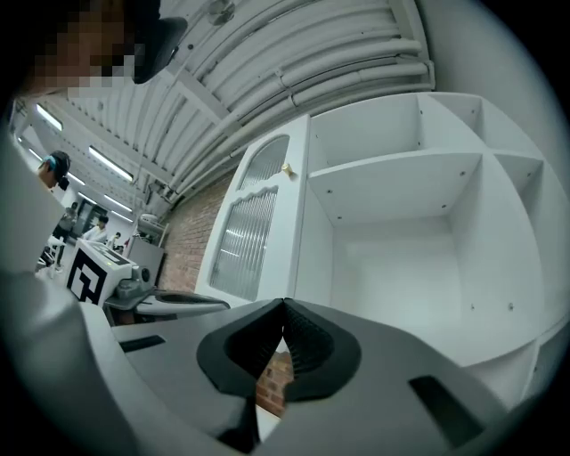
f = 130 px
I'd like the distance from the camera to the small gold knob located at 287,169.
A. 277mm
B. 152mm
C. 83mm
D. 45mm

A

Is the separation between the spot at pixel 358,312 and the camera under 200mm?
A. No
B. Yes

A

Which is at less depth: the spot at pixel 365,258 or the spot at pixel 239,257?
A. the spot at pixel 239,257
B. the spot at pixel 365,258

A

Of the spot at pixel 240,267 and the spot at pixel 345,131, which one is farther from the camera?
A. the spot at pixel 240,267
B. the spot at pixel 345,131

B

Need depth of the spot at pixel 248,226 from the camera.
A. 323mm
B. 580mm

A

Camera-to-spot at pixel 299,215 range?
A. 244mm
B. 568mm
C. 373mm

A

